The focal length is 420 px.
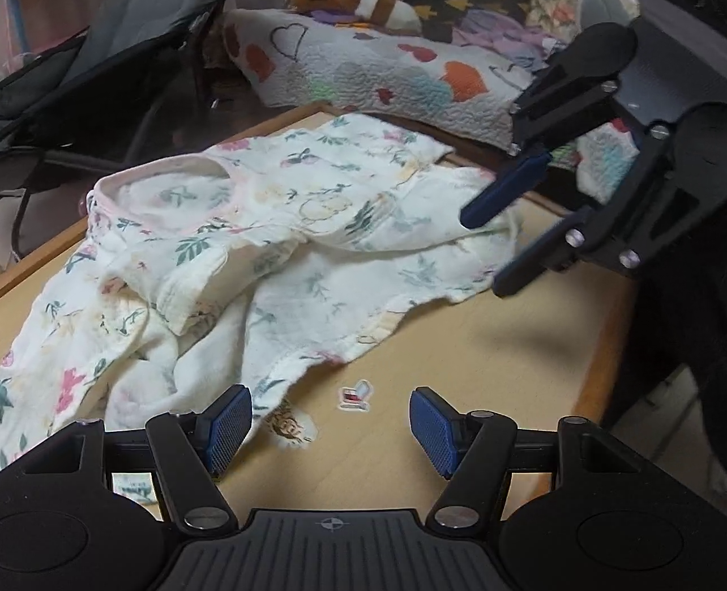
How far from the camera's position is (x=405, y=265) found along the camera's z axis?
0.285m

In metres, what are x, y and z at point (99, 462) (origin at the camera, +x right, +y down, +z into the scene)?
(-0.052, 0.033, 0.068)

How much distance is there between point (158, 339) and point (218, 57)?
118.8 centimetres

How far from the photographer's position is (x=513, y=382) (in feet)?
0.778

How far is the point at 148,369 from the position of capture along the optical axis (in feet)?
0.625

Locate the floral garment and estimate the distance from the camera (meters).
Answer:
(254,241), 0.225 meters

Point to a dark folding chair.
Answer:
(84, 71)

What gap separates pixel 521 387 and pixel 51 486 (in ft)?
0.765

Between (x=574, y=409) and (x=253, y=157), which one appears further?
(x=253, y=157)

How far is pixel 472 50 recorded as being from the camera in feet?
3.043

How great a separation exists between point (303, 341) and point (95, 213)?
0.649 ft

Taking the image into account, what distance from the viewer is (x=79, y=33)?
79.4 cm

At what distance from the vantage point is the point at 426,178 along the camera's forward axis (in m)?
0.334

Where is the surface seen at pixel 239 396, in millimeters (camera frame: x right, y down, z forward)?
(-39, 32, 129)

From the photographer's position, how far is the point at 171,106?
117.4cm

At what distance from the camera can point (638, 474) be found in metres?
0.066

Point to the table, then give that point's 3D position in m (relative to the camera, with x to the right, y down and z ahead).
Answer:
[481, 353], at (0.072, 0.035, 0.250)

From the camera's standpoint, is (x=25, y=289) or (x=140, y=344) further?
(x=25, y=289)

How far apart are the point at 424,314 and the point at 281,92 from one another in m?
1.010

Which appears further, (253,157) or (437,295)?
(253,157)
